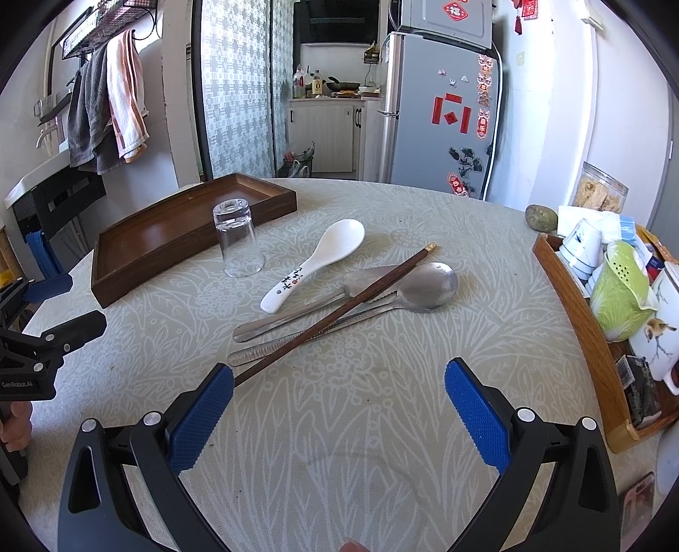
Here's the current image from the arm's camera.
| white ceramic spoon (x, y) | column 316, row 263 |
